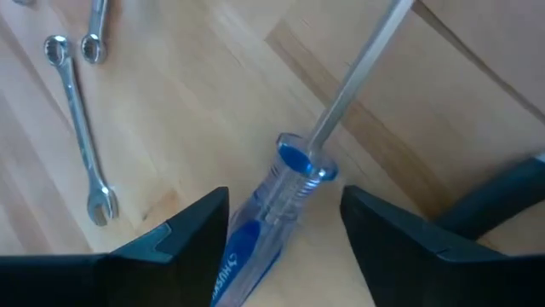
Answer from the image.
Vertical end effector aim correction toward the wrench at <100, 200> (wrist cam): down
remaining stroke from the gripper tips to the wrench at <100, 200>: 0.026 m
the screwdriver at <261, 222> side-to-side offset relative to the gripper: left 0.014 m
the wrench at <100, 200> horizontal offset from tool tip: left 0.097 m
